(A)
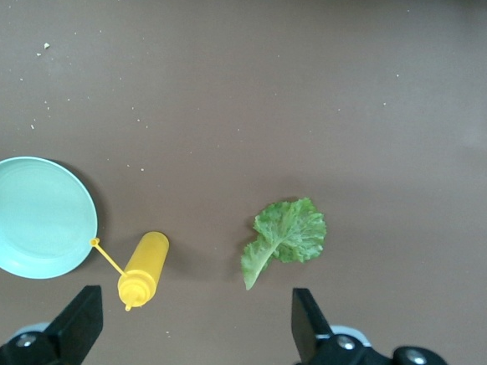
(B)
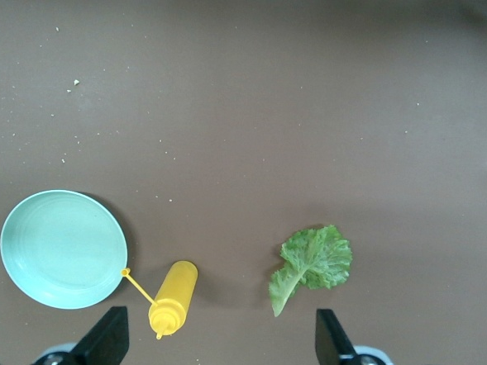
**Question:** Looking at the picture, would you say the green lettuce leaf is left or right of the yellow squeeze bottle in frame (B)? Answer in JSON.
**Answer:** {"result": "right"}

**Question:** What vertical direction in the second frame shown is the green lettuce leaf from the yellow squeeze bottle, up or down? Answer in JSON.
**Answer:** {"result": "up"}

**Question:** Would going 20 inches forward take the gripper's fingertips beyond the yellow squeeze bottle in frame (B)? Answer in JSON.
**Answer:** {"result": true}

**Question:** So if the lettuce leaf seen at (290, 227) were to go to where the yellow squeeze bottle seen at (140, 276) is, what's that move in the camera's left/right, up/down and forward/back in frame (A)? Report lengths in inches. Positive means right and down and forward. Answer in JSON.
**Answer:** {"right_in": -8.3, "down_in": 1.5, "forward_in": -5.0}

